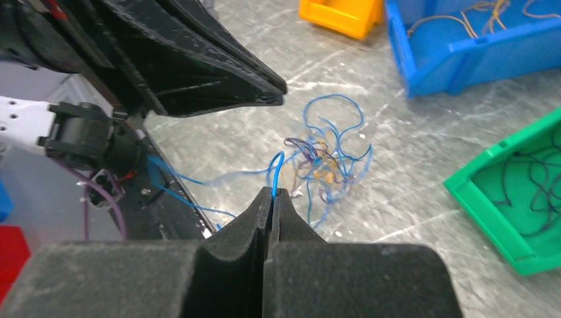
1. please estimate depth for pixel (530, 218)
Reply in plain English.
Pixel (530, 218) has a depth from the camera of 32.7 centimeters.
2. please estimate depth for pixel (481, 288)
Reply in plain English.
Pixel (481, 288) has a depth from the camera of 32.4 centimeters.
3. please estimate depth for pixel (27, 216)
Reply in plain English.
Pixel (27, 216) has a depth from the camera of 54.5 centimeters.
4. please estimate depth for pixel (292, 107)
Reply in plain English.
Pixel (292, 107) has a depth from the camera of 46.2 centimeters.
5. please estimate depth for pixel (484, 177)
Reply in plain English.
Pixel (484, 177) has a depth from the camera of 35.3 centimeters.
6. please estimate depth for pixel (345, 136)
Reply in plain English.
Pixel (345, 136) has a depth from the camera of 42.3 centimeters.
